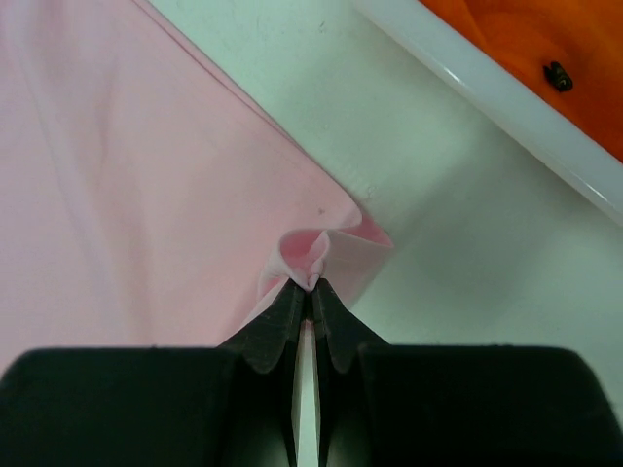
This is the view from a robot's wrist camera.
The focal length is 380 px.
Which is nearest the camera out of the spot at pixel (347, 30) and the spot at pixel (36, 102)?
It looks like the spot at pixel (347, 30) is nearer.
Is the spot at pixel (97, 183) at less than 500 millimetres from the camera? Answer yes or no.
Yes
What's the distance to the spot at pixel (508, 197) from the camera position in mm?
216 millimetres or so.
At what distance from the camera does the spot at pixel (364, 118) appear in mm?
About 229 millimetres.
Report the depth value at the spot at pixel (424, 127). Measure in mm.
Depth: 223 millimetres.
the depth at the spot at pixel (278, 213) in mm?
That's 241 millimetres.
